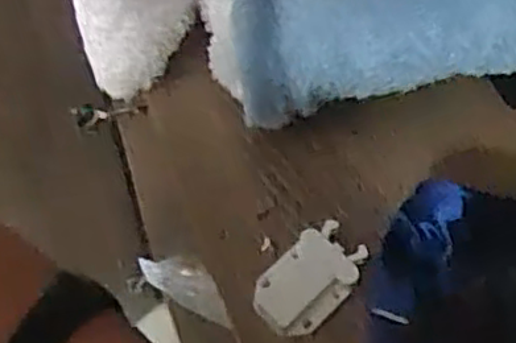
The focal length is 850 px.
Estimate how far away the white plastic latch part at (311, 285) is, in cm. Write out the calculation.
Edges: (364, 245), (278, 334)
Physical span ≈ 7.1 cm
Apparent span = √((364 − 278)² + (334 − 245)²) = 124 px
Distance from the camera = focal length × physical span / apparent span = 850 × 7.1 / 124 = 48.7 cm
